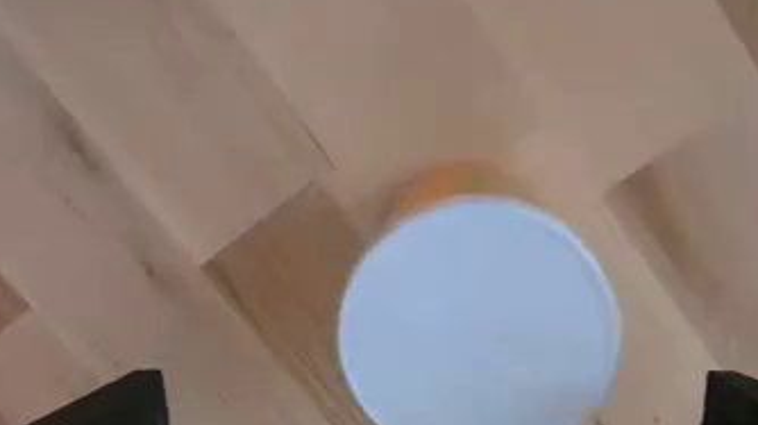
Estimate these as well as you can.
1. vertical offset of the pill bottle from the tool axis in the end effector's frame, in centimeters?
Up by 0.7 cm
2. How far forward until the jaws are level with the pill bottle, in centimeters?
0.9 cm
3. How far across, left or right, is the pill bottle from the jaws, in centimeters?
Right by 0.6 cm
